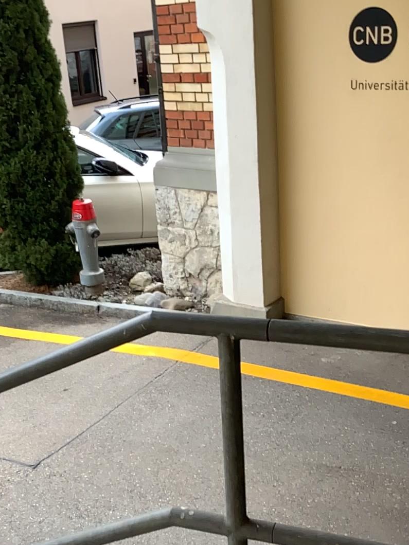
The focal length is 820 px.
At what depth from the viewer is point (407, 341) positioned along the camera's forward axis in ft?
4.37

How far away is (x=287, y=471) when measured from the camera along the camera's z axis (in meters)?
4.37

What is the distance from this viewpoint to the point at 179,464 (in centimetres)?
451

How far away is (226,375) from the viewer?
5.06 ft

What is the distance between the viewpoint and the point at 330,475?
14.1ft

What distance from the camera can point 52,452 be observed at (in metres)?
4.72
